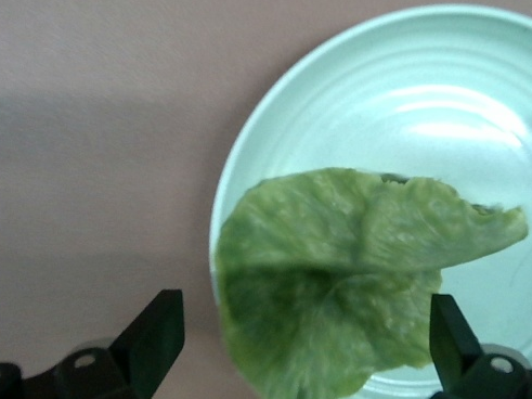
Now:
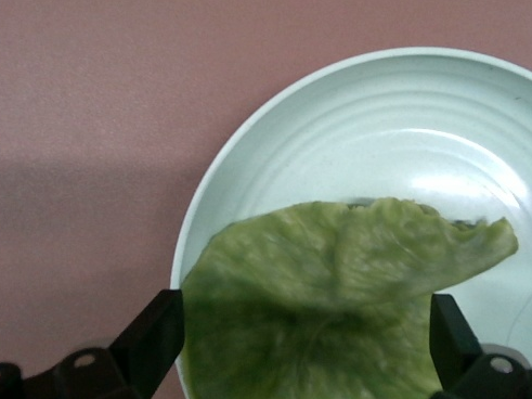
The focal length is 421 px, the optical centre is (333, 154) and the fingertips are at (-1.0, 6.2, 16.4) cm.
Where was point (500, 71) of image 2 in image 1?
out of view
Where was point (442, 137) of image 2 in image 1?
[468, 95]
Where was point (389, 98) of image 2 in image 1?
[420, 54]
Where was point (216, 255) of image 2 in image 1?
[250, 207]
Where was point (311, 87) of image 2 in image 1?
[348, 42]
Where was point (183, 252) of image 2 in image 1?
[223, 201]
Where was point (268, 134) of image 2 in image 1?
[301, 88]
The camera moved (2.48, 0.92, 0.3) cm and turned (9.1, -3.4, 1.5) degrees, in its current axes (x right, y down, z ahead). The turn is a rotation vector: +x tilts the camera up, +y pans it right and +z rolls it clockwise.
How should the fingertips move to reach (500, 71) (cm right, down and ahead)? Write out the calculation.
In image 1: out of view, so can't triangulate
Depth ≈ 18.0 cm
Right of the camera = (x - centre x) × depth / focal length = (500 - 333) × 18.0 / 421 = 7.1 cm
Down from the camera = (y - centre y) × depth / focal length = (71 - 154) × 18.0 / 421 = -3.5 cm
From the fingertips = (right, down, depth) - fingertips = (7.1, -3.5, 18.0) - (-1.0, 6.2, 16.4) = (8.1, -9.7, 1.6) cm
Between the fingers? no
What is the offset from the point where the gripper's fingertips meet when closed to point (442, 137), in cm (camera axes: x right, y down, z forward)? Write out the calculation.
In image 1: (468, 95)
Lens distortion: small
Corrected for the turn = (468, 95) rotated by (-9.1, 3.4, -1.5) degrees = (494, 158)
Parallax in x = 494 - 442 = 52 px
Pixels from centre = 494 - 333 = 161 px
Depth = (focal length × move right - pixels from centre × move ahead) / parallax = (421 × 2.48 - 161 × 0.3) / 52 = (1044.08 - 48.3) / 52 = 995.78 / 52 = 19.1 cm
Right of the camera = (x - centre x) × depth / focal length = (442 - 333) × 19.1 / 421 = 4.9 cm
Down from the camera = (y - centre y) × depth / focal length = (137 - 154) × 19.1 / 421 = -0.8 cm
From the fingertips = (right, down, depth) - fingertips = (4.9, -0.8, 19.1) - (-1.0, 6.2, 16.4) = (5.9, -7.0, 2.7) cm
Between the fingers? no
